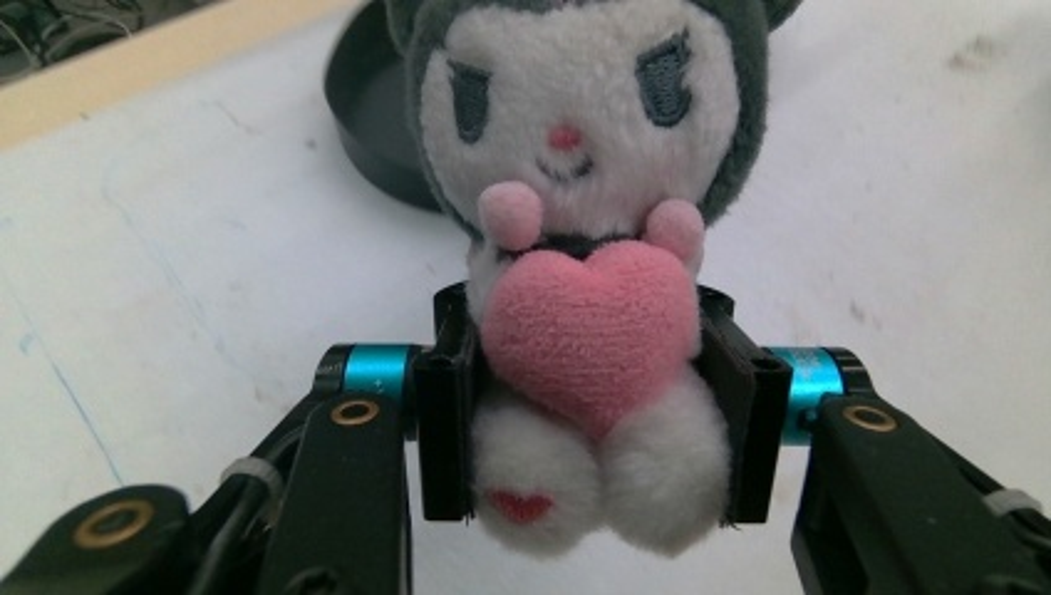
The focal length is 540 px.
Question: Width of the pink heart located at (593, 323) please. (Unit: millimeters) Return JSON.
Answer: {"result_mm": 29}

